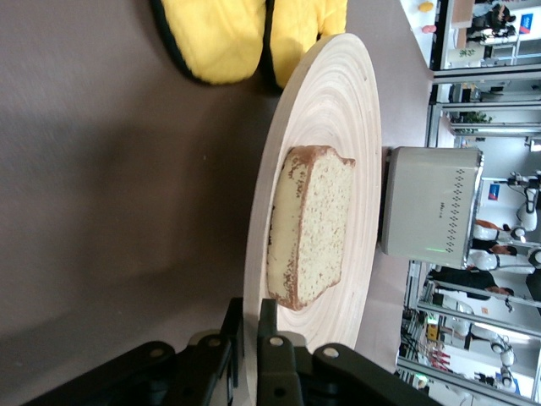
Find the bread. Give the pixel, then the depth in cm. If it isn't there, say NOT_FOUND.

314,228, 18.4 centimeters

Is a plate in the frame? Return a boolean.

True

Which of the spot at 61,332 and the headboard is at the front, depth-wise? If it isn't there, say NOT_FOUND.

NOT_FOUND

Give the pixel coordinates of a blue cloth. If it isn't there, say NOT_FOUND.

NOT_FOUND

